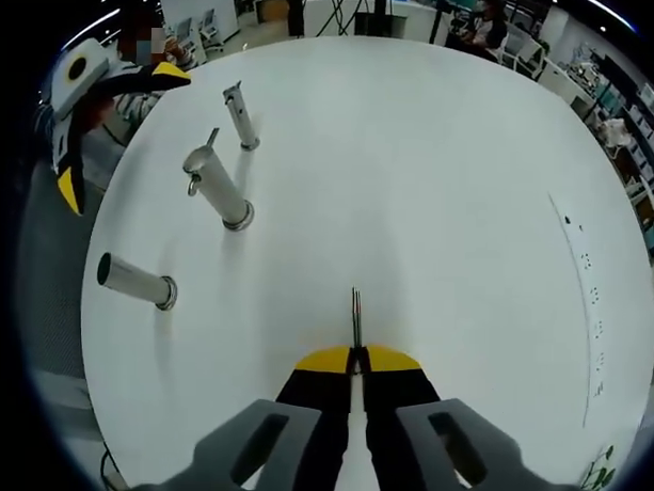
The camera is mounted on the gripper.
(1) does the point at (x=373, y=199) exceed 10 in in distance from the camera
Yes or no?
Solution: no
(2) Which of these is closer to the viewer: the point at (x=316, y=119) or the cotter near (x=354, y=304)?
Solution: the cotter near (x=354, y=304)
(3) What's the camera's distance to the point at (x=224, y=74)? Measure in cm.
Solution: approximately 28.0 cm
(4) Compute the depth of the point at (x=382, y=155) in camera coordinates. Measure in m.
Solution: approximately 0.177 m
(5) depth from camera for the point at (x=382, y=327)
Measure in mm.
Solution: approximately 127 mm
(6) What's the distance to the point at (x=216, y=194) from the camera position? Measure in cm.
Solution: approximately 12.3 cm
